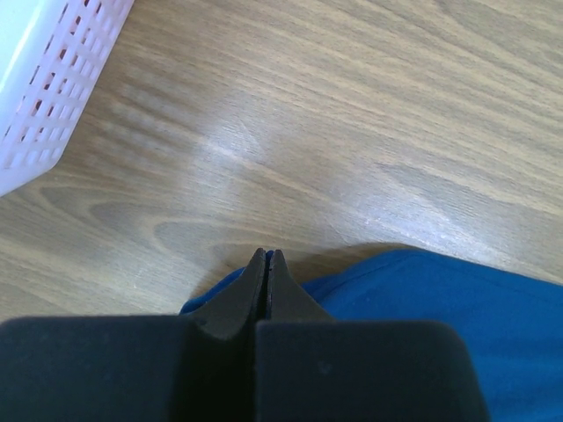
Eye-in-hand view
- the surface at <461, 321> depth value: 20 cm
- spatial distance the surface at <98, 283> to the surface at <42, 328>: 18 cm
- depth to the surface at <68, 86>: 14 cm
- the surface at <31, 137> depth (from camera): 13 cm
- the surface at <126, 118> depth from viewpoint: 18 cm
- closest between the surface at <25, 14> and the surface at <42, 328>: the surface at <42, 328>
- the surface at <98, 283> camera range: 19 cm
